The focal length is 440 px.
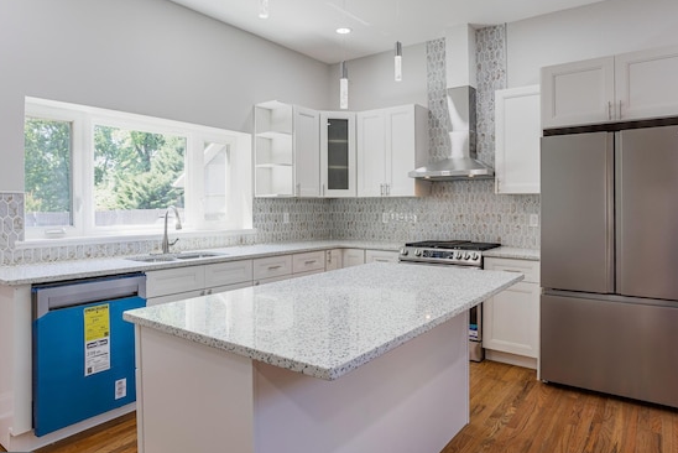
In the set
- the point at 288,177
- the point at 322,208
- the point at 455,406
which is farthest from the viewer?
the point at 322,208

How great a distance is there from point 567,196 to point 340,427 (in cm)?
228

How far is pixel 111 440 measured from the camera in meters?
2.43

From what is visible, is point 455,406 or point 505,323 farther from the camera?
point 505,323

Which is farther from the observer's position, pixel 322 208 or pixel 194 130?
pixel 322 208

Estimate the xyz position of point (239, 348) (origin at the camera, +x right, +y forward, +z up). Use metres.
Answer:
(-0.26, 1.16, -0.31)

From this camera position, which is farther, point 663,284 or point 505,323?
point 505,323

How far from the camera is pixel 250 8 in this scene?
11.7 ft

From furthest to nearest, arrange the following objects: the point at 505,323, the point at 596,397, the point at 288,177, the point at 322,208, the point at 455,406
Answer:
the point at 322,208 → the point at 288,177 → the point at 505,323 → the point at 596,397 → the point at 455,406

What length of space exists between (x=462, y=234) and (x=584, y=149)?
1.55 m

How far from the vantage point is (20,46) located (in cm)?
263

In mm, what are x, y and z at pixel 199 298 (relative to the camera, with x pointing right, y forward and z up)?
(-554, 1779, -287)

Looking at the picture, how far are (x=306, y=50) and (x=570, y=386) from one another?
3833mm

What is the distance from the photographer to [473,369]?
11.4 feet

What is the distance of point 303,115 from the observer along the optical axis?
425cm

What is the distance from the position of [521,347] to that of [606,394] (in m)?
0.63

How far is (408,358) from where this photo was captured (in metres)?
1.91

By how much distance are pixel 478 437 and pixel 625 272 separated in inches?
55.1

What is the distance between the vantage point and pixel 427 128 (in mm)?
4374

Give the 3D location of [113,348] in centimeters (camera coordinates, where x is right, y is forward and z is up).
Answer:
(-128, 254, -69)

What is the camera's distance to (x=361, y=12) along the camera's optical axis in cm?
371

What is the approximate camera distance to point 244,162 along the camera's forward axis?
4208mm

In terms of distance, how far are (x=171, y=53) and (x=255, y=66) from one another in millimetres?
903
